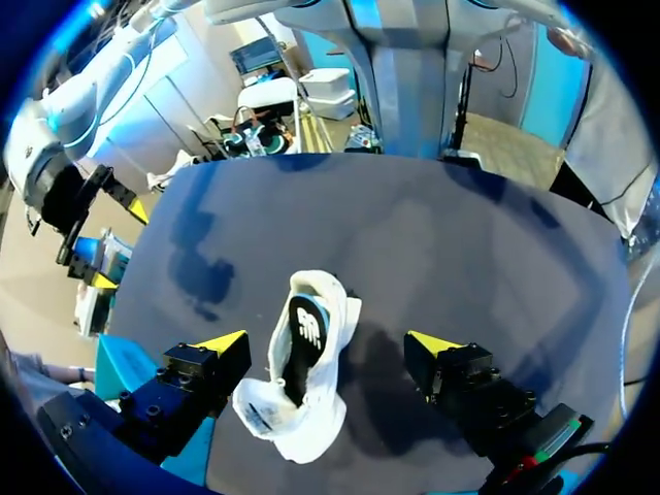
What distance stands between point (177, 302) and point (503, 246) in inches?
27.67

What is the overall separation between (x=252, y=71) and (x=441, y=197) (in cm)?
257.3

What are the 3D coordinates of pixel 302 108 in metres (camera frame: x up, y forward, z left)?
(1.625, 2.076, 0.294)

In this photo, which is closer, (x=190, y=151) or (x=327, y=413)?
(x=327, y=413)

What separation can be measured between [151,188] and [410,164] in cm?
163.3

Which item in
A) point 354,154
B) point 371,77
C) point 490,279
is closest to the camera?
point 490,279

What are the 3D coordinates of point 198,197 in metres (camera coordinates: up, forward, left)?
(0.170, 0.577, 0.404)

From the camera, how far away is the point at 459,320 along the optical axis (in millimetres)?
278

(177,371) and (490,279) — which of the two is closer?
(177,371)

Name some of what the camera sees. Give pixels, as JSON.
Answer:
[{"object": "shoe", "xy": [321, 424]}]

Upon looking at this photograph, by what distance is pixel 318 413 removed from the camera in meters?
0.20

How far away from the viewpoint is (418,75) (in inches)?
16.82

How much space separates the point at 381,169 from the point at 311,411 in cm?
44.8

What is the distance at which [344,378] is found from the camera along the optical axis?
11.27 inches

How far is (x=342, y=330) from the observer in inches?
10.91

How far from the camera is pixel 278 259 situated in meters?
0.40

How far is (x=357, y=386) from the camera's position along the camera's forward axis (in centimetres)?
27.7

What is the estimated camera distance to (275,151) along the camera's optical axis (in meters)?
1.08
